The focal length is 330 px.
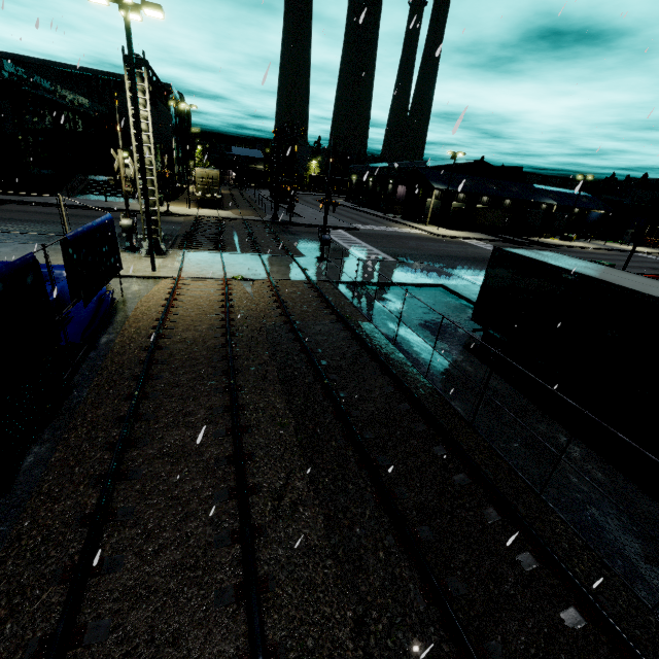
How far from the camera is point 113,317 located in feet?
37.1

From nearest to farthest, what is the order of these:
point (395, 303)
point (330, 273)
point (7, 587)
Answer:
point (7, 587) → point (395, 303) → point (330, 273)

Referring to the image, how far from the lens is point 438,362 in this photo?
11.4 meters

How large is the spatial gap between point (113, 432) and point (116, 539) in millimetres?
2326

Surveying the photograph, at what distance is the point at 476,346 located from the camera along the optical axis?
13492 mm

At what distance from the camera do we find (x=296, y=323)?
40.1 ft

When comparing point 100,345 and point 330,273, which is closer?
point 100,345

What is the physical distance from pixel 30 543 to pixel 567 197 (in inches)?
3413

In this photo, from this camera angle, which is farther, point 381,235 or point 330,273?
point 381,235

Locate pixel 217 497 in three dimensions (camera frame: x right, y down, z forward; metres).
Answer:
(-1.87, 2.82, 5.52)

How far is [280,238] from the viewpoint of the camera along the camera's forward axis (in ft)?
92.1

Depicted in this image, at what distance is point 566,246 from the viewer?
49.3 m

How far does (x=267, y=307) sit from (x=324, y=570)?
33.1ft

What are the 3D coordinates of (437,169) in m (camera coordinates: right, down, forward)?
(17.18, -25.56, 52.59)

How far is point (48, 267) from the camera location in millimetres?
7199

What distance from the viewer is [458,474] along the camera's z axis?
664 cm

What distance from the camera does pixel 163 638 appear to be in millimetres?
3846

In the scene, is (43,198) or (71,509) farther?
(43,198)

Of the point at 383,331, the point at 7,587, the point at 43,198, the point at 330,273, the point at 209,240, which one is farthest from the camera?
the point at 43,198

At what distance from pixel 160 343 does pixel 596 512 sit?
1125 centimetres

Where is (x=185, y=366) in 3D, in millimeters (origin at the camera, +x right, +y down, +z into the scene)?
(-3886, 989, 8914)

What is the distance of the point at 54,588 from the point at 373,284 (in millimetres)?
16840

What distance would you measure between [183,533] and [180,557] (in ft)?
1.13
